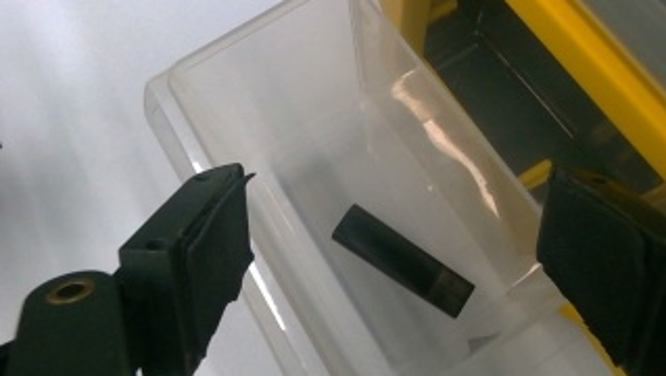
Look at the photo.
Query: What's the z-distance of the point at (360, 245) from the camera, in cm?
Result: 19
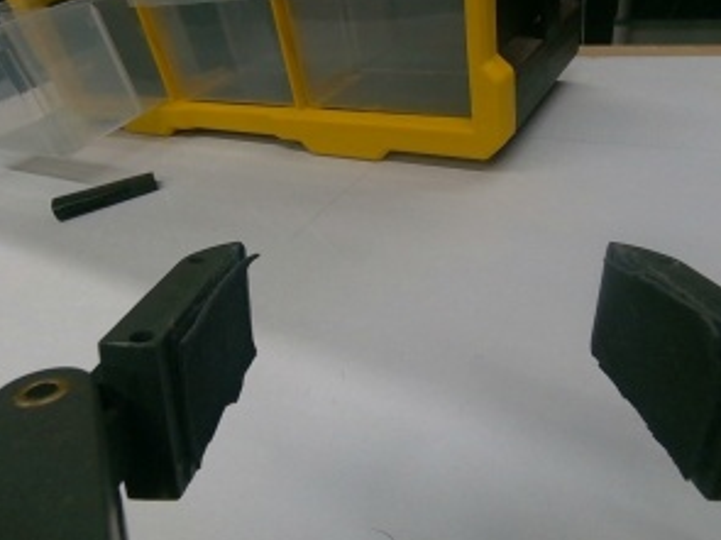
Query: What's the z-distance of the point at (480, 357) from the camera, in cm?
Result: 18
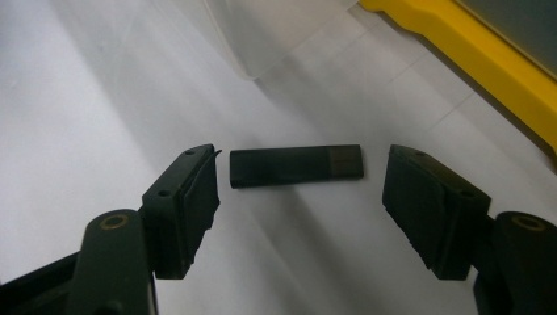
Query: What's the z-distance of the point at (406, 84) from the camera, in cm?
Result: 15
